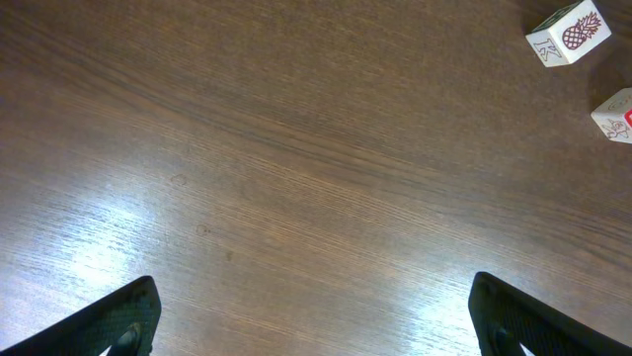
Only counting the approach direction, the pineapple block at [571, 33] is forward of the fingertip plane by 166 mm.
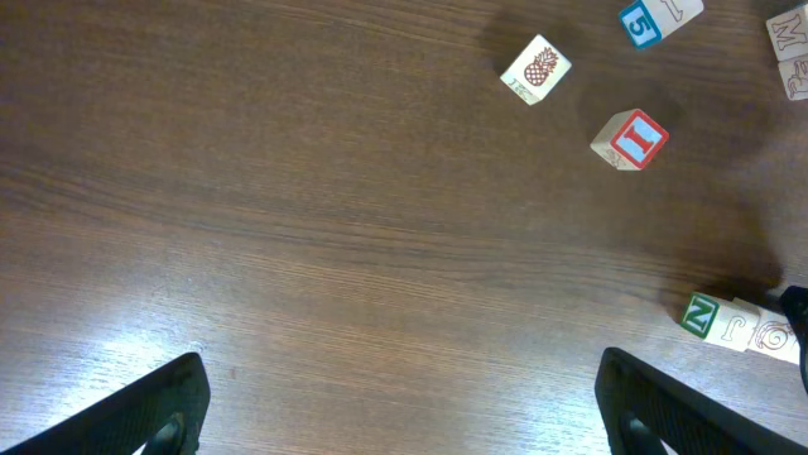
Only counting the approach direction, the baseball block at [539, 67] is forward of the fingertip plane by 214 mm.
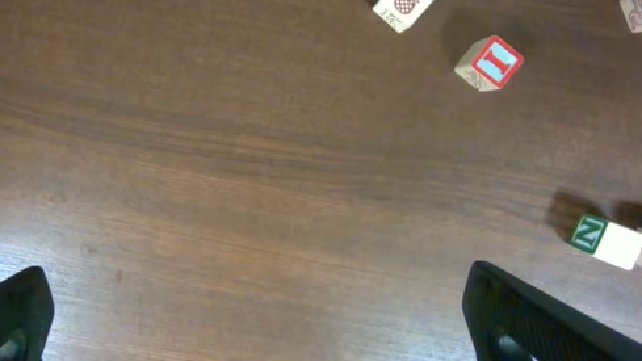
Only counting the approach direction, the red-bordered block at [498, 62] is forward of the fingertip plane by 240 mm.
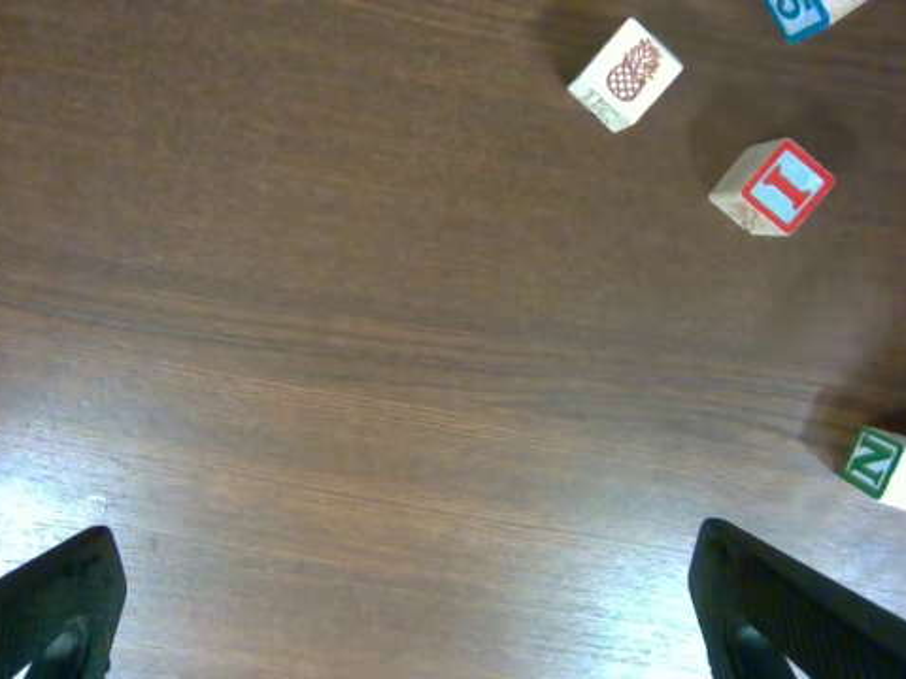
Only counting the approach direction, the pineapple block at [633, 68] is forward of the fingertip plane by 202 mm.
